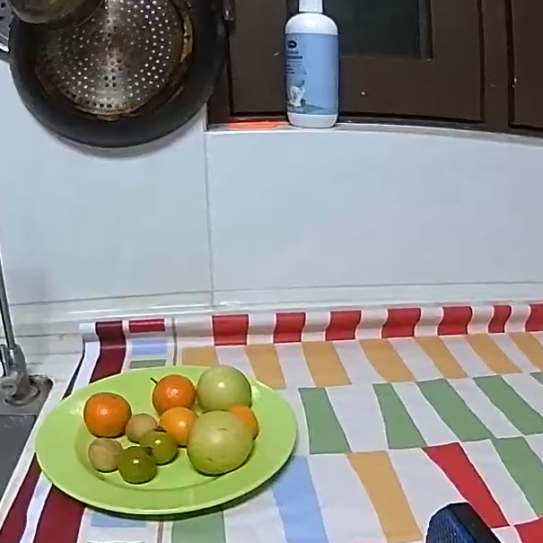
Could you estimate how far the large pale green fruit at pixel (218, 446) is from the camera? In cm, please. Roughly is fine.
41 cm
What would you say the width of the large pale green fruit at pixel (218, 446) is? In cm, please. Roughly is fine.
5 cm
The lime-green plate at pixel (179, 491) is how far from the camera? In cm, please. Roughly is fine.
40 cm
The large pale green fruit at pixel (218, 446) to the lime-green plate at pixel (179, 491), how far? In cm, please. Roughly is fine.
4 cm
